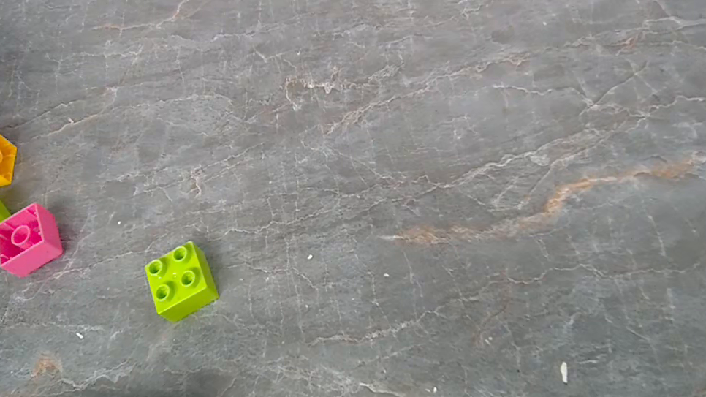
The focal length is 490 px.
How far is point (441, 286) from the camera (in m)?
0.271
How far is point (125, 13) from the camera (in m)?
0.428
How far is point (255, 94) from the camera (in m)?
0.358
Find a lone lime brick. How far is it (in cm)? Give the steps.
Location: (182, 279)
Edge pixels: (166, 254), (195, 312)
Size in pixels = √((195 − 166)² + (312 − 254)²) = 65 px
Physical size ≈ 3.6 cm
Depth = focal length × physical size ÷ size in pixels = 490 × 3.6 ÷ 65 = 27.1 cm
